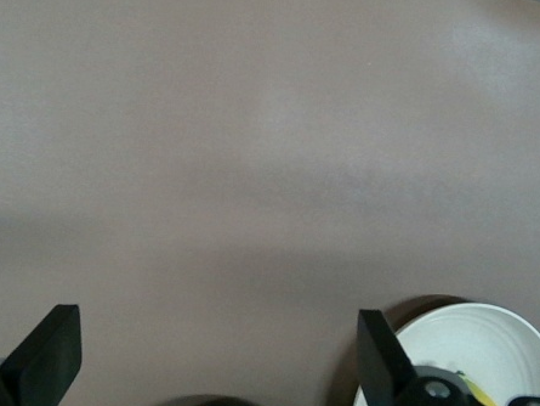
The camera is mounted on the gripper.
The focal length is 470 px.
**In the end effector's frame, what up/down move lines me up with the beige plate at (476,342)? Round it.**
12 cm down

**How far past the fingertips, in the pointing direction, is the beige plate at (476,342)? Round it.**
23 cm

